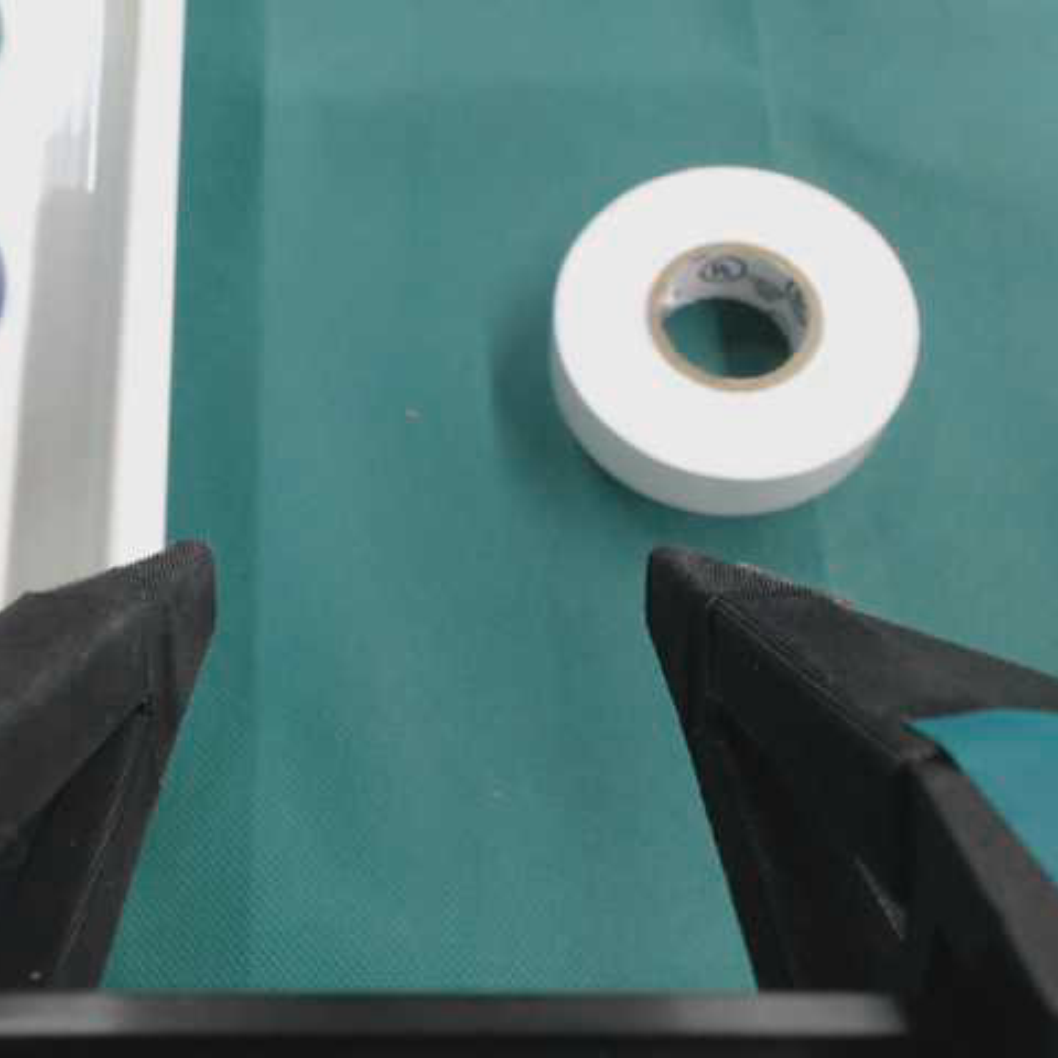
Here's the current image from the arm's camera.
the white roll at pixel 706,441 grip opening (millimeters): 75
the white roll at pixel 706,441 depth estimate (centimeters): 28
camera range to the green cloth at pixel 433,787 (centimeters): 28
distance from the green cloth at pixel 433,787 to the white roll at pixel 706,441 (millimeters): 88
